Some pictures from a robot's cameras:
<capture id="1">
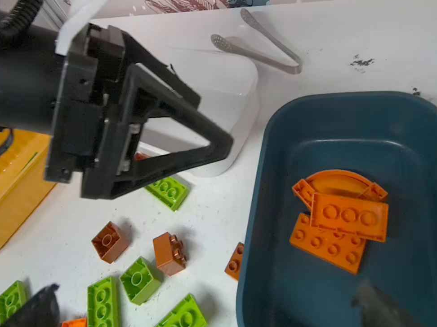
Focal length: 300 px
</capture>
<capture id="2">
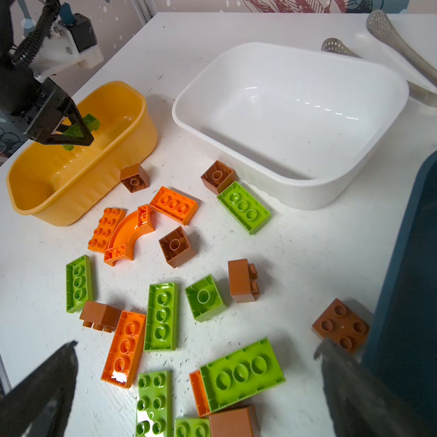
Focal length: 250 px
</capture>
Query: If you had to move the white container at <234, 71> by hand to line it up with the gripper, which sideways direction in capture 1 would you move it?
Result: Left
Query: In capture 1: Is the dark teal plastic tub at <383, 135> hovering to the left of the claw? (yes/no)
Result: No
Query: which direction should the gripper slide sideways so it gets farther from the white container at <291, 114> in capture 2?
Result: Left
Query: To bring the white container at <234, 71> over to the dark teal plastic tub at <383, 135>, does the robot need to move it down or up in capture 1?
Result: Down
